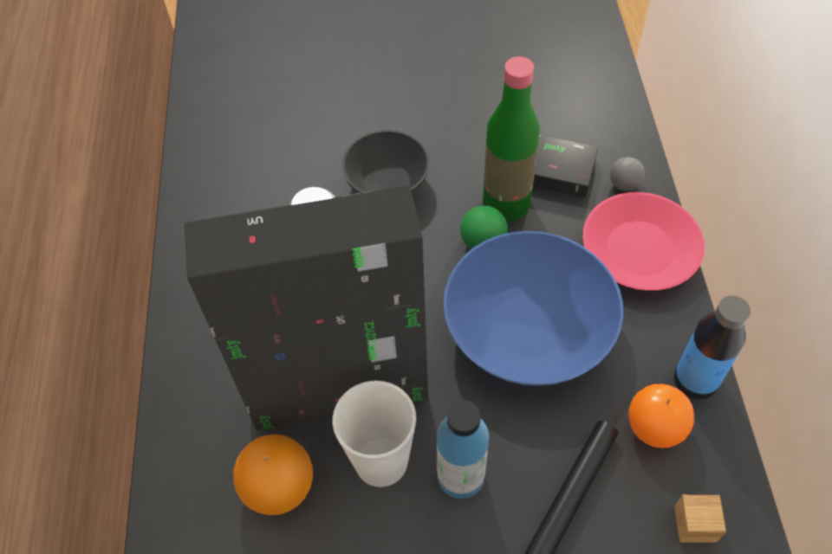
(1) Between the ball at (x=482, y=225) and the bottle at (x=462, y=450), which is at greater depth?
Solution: The ball.
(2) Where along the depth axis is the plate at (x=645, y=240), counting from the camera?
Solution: Around 106.6 cm.
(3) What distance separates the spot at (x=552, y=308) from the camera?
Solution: Around 101.7 cm.
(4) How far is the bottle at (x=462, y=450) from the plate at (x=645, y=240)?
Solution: Around 40.8 cm.
